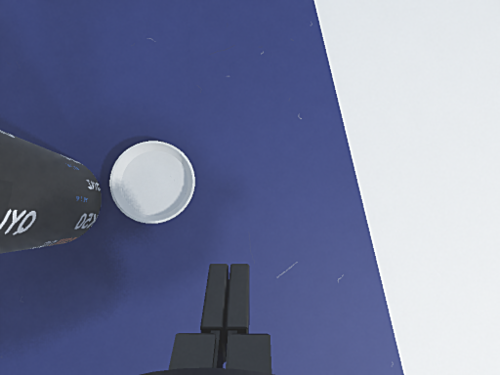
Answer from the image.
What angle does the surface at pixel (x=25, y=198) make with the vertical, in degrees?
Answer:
0
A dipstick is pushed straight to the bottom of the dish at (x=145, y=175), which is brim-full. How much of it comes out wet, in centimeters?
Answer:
0.6
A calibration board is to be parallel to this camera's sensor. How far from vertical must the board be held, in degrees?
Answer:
82
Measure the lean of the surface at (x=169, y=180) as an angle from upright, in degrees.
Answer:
90
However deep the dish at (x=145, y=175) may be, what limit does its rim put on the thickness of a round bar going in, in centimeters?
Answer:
4.8
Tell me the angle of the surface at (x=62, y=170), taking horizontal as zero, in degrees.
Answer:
90
